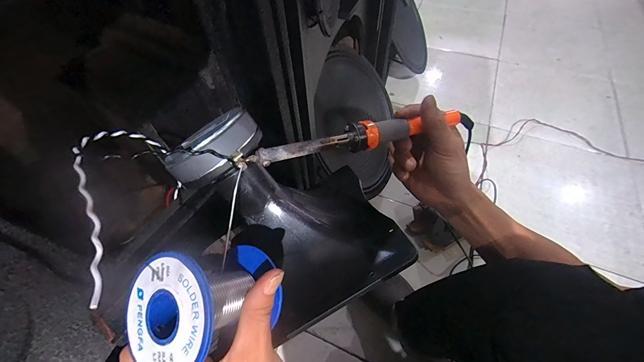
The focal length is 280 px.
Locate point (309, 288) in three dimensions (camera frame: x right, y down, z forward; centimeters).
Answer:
(-1.0, 8.9, 23.2)

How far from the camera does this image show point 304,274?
237mm

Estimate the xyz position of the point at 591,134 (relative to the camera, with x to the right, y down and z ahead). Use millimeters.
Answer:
(861, -149, 894)

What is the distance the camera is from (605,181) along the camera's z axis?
2.648 feet

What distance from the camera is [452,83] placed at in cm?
102.9

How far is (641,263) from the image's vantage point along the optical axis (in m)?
0.67

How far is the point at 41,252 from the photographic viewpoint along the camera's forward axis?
0.523ft

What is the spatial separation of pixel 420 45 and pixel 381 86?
0.35m

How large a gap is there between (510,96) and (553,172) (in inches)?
13.17

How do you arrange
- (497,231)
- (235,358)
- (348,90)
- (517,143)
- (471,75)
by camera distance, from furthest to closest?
(471,75), (517,143), (348,90), (497,231), (235,358)

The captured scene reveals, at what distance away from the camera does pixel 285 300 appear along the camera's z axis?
0.757ft

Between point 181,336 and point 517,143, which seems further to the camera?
point 517,143

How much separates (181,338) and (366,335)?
0.56 meters

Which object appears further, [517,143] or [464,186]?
[517,143]

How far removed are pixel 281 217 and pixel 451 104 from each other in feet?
3.03

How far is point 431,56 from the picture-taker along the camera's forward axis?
1117 mm

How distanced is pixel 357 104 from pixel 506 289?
0.53 metres

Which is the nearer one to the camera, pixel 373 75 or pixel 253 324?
pixel 253 324

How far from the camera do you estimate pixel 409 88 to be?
1.03m

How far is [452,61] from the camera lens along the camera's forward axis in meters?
1.11

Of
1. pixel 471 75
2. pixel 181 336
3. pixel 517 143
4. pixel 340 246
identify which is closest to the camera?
pixel 181 336

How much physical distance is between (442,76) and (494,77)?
201mm

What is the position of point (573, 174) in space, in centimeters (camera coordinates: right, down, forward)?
(74.0, -2.0, 82.5)
